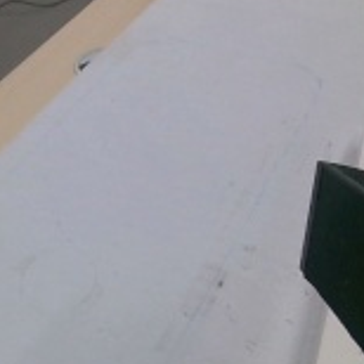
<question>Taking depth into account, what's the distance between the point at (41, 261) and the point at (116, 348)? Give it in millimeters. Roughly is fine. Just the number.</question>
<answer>82</answer>
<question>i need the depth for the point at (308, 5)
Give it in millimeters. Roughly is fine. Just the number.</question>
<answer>540</answer>
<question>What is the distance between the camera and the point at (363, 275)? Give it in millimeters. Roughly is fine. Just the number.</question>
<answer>95</answer>
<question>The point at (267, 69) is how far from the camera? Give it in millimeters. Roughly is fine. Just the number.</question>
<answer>470</answer>
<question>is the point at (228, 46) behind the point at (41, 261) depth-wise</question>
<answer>yep</answer>
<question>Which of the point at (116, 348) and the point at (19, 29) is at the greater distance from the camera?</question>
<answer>point at (19, 29)</answer>
